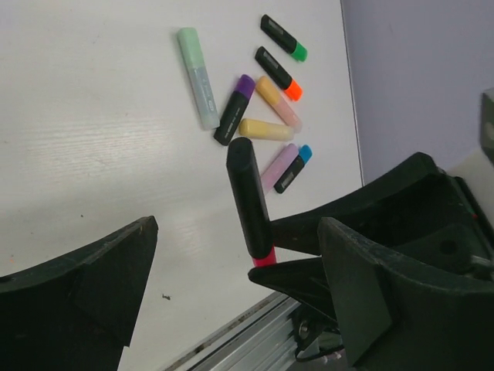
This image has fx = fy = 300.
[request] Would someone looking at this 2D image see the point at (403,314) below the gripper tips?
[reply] yes
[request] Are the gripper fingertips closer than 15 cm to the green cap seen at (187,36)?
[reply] no
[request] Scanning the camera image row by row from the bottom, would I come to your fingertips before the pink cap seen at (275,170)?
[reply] yes
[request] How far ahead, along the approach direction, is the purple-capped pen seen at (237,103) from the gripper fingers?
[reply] 25.8 cm
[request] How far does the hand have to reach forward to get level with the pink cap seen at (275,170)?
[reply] 22.8 cm
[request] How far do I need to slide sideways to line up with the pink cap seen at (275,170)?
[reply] right 4.6 cm
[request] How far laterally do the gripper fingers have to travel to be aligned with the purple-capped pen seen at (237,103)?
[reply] left 0.9 cm
